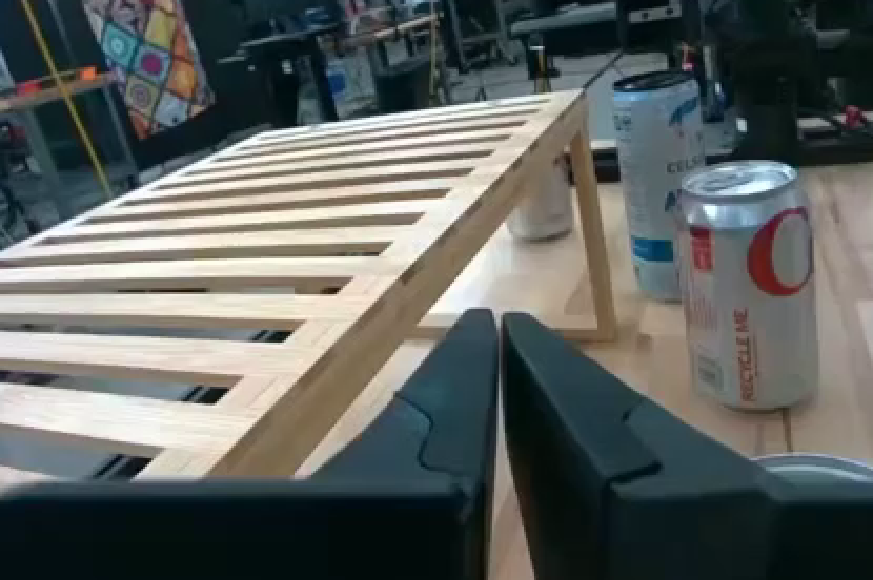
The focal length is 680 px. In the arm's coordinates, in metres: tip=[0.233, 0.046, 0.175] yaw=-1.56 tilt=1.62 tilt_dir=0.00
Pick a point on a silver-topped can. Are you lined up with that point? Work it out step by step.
Silver-topped can: at (745, 228)
Going straight down, the gripper lands at: (519, 455)
Gap right in the image ≈ 0.125 m
Gap up in the image ≈ 0.208 m
Image right, in the arm's axes = (cos(yaw), sin(yaw)) = (cos(-1.56), sin(-1.56)) = (0.011, -1.000)
Image up, in the arm's axes = (-sin(yaw), cos(yaw)) = (1.000, 0.011)
Move = gap right * image right + gap up * image up = 0.125 * (0.011, -1.000) + 0.208 * (1.000, 0.011) = (0.209, -0.123) m
Target = tip + move = (0.233, 0.046) + (0.209, -0.123) = (0.442, -0.077) m
Distance to move = sqrt(0.209^2 + (-0.123)^2) = 0.243 m
Lined up (within 0.02 m)? 0.243 >= 0.02, so no
